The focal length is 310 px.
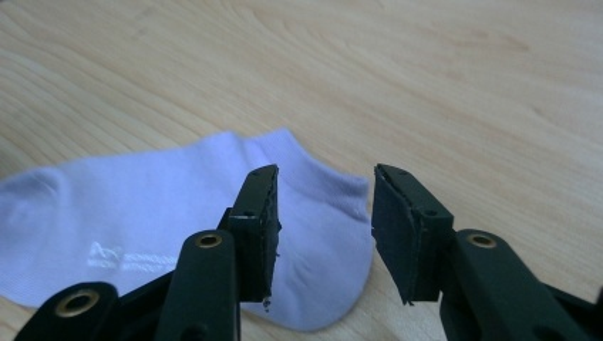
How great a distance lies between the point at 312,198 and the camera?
148 millimetres

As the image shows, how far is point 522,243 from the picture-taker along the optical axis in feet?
0.42

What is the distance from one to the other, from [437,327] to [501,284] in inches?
2.90

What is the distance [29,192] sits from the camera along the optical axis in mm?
156

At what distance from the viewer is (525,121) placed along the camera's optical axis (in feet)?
0.53

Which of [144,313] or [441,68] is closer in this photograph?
[144,313]

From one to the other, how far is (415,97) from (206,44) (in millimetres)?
149

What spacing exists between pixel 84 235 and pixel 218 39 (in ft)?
0.51

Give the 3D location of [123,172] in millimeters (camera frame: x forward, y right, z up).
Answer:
(164, -95, -1)

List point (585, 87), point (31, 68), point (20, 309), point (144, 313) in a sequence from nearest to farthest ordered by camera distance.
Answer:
1. point (144, 313)
2. point (20, 309)
3. point (585, 87)
4. point (31, 68)

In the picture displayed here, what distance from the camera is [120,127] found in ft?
0.61

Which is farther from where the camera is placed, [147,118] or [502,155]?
[147,118]

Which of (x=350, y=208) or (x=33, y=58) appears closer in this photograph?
(x=350, y=208)

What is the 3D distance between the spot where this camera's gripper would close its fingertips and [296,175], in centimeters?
4.4

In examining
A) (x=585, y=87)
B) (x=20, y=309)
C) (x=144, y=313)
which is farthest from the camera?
(x=585, y=87)

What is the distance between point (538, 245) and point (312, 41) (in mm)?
173

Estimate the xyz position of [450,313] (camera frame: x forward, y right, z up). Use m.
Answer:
(0.067, 0.032, -0.031)

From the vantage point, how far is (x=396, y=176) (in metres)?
0.09

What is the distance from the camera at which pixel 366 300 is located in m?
0.12

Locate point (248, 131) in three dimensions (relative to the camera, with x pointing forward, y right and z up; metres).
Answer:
(0.174, -0.030, 0.022)

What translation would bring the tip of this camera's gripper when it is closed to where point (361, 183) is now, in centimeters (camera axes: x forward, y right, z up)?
(3.6, 2.0, 0.0)

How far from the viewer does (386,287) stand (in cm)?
12.3

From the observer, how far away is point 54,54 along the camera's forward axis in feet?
0.76

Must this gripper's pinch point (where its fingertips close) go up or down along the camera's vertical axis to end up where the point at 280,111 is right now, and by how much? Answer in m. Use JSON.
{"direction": "up", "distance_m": 0.041}

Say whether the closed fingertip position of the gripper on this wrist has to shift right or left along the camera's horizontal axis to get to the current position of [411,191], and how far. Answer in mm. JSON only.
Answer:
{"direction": "right", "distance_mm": 20}

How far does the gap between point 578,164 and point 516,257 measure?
0.407 ft

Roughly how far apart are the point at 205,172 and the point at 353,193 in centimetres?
7.6
